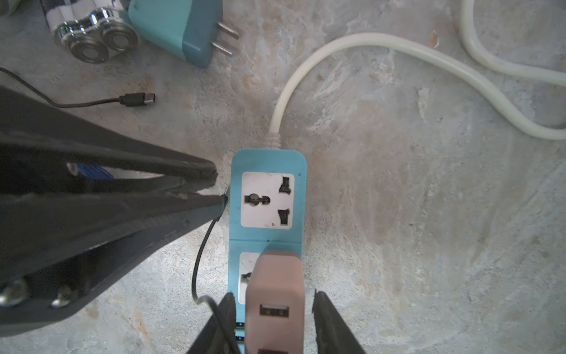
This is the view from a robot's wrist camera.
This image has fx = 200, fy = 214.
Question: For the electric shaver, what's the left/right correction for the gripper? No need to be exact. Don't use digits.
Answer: left by twelve centimetres

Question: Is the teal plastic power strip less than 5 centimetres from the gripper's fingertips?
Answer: no

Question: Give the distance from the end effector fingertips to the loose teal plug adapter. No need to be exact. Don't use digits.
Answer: sixteen centimetres

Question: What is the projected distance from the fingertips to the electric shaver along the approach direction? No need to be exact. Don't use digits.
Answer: nine centimetres

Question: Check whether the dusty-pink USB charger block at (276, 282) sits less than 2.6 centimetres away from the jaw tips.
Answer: yes

